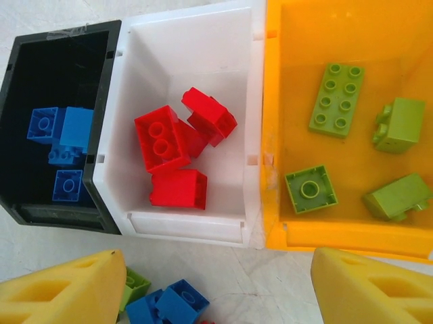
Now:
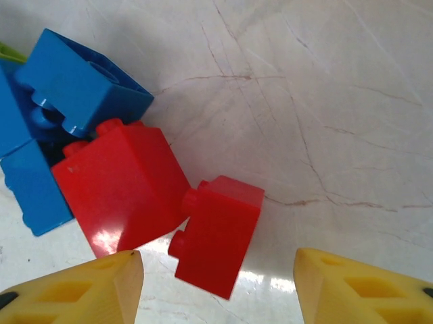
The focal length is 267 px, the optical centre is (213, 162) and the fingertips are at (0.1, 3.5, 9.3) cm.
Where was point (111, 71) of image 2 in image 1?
[190, 292]
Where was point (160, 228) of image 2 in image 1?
out of view
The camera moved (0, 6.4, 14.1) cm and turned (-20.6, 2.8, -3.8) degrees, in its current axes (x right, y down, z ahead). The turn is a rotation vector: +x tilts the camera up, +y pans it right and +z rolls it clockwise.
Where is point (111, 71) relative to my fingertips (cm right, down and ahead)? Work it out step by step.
In image 1: (190, 292)
Lens distortion: small
Corrected for the turn = (190, 292) rotated by (20.6, -2.8, 3.8) degrees = (175, 186)
Disparity in y = 186 - 71 = 115 px
Pixels from centre = 186 - 162 = 24 px
Depth = (focal length * move down - pixels from centre * move ahead) / disparity = (267 * 6.4 - 24 * 14.1) / 115 = (1708.8 - 338.4) / 115 = 1370.4 / 115 = 11.9 cm
Right of the camera = (x - centre x) * depth / focal length = (111 - 213) * 11.9 / 267 = -4.5 cm
Down from the camera = (y - centre y) * depth / focal length = (71 - 162) * 11.9 / 267 = -4.1 cm
Offset = (right, down, depth) - fingertips = (-4.5, -4.1, 11.9) - (0.1, 3.5, 9.3) = (-4.6, -7.6, 2.6) cm
Between the fingers? no
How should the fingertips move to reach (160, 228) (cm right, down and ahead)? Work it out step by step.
In image 1: out of view, so can't triangulate
Depth ~ 8.5 cm
Right of the camera = (x - centre x) * depth / focal length = (160 - 213) * 8.5 / 267 = -1.7 cm
Down from the camera = (y - centre y) * depth / focal length = (228 - 162) * 8.5 / 267 = 2.1 cm
Offset = (right, down, depth) - fingertips = (-1.7, 2.1, 8.5) - (0.1, 3.5, 9.3) = (-1.8, -1.4, -0.8) cm
Between the fingers? maybe
